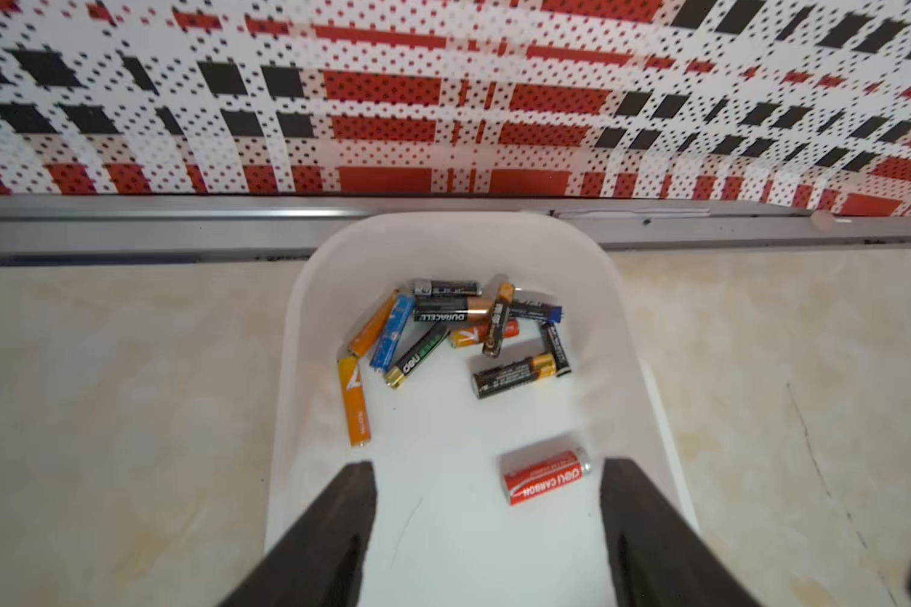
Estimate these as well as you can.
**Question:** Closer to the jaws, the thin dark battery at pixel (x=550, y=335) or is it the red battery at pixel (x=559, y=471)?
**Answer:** the red battery

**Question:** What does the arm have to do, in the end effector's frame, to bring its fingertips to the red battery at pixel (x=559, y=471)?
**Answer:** 4.1 cm right, 10.9 cm down, 8.2 cm forward

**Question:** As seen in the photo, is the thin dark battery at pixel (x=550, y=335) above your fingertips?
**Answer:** yes

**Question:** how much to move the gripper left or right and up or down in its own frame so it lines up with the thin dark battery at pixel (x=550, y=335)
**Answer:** 4.3 cm right, 7.3 cm down

